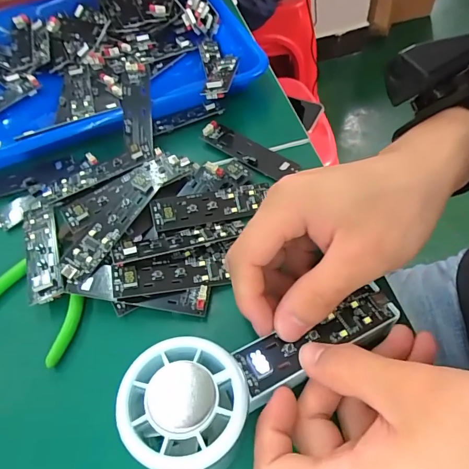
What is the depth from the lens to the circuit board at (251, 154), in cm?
33.4
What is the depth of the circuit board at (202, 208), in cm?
29.3
